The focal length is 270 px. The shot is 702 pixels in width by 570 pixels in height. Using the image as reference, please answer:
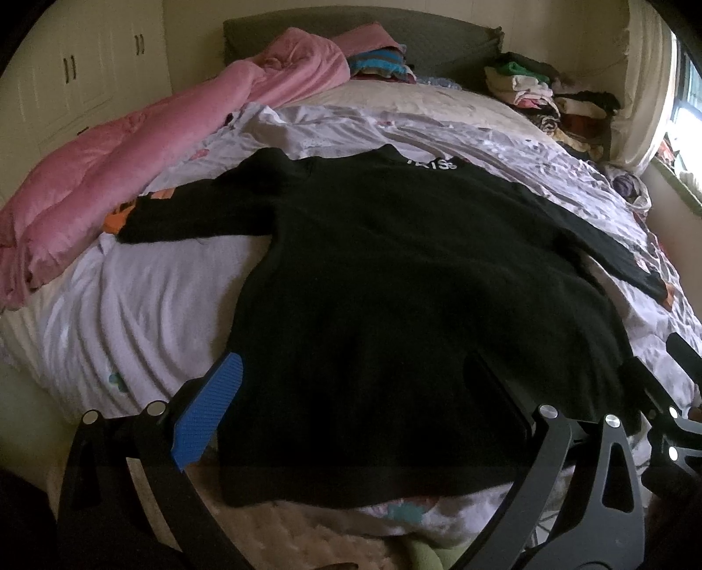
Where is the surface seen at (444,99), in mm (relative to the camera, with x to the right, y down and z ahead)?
(450, -866, 1034)

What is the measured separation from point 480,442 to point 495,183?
1.247ft

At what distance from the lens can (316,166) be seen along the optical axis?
0.37m

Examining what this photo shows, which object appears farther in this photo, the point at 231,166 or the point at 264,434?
the point at 231,166

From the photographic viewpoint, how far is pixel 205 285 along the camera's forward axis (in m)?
0.24

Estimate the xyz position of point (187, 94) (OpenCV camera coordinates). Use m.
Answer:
(-0.459, -0.520, 0.524)

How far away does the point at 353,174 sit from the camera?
355 mm

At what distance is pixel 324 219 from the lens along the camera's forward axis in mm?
284

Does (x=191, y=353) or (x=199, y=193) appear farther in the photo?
(x=199, y=193)

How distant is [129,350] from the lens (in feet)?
0.58

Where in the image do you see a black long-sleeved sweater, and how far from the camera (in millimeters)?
(395, 271), 241 millimeters

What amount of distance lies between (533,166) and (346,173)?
0.49 meters

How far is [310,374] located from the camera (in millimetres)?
182

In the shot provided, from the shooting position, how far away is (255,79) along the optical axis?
764 mm

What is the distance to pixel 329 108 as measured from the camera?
0.66 metres

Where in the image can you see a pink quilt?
(131, 166)

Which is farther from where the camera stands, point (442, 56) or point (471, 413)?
point (442, 56)

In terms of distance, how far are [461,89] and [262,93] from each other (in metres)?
1.42

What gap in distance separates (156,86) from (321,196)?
273.6 cm
